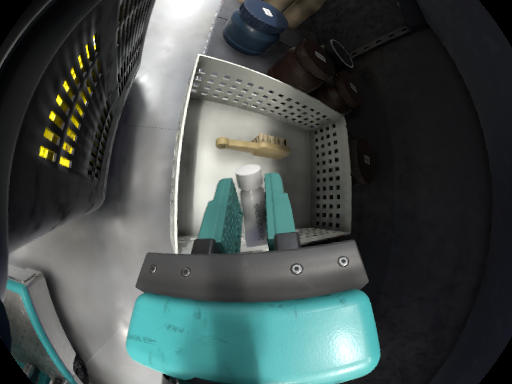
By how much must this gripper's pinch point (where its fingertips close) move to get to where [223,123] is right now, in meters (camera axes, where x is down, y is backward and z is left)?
(-0.125, -0.166, 0.056)

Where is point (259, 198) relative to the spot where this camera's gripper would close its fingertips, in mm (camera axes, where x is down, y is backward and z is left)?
(2, 7, -5)

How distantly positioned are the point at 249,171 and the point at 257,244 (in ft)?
0.24

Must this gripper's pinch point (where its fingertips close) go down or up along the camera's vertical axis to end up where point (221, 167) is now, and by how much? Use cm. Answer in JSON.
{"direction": "up", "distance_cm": 4.4}

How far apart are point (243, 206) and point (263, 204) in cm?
1.5

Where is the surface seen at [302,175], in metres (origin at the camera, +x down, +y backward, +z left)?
(-0.037, -0.386, -0.104)

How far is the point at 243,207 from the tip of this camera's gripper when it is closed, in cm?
1.1

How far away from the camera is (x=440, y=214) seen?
0.23 meters

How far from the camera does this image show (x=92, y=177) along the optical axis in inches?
6.68

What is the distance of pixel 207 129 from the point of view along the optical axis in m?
0.28

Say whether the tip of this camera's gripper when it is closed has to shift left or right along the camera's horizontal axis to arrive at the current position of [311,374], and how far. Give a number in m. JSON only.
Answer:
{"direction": "right", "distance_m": 0.018}

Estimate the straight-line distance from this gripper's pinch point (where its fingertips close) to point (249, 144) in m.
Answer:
0.18

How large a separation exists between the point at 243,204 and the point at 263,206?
15mm

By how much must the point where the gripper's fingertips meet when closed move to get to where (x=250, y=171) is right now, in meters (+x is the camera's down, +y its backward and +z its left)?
(-0.016, 0.015, 0.001)

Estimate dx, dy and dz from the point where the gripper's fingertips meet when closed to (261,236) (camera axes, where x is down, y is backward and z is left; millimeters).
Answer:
(35, -17, -7)

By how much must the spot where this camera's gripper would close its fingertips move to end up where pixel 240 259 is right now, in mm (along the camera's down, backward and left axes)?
(23, 67, 3)

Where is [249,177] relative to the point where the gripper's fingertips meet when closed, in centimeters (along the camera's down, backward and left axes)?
(-1.2, 1.7, 0.2)

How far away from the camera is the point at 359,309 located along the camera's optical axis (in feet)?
0.14

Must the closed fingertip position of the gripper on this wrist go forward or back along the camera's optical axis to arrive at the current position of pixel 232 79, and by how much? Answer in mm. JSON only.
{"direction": "forward", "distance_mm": 94}

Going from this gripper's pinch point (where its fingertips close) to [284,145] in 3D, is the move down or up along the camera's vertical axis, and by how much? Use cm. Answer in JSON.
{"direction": "up", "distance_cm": 9.1}
